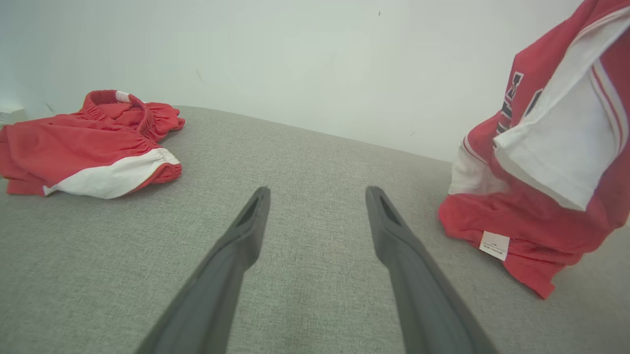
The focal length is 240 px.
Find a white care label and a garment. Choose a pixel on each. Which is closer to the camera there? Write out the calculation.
White care label: pixel (495, 242), depth ≈ 24.8 cm
Garment: pixel (86, 153), depth ≈ 20.9 cm
Depths: 20.9 < 24.8
Answer: garment
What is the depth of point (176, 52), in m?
0.57
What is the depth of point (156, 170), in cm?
22.4
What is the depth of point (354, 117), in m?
0.63
